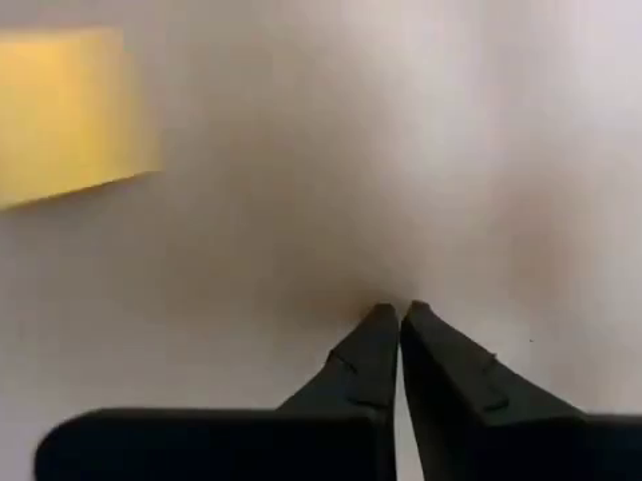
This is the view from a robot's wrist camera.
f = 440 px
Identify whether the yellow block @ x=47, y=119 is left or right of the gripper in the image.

Left

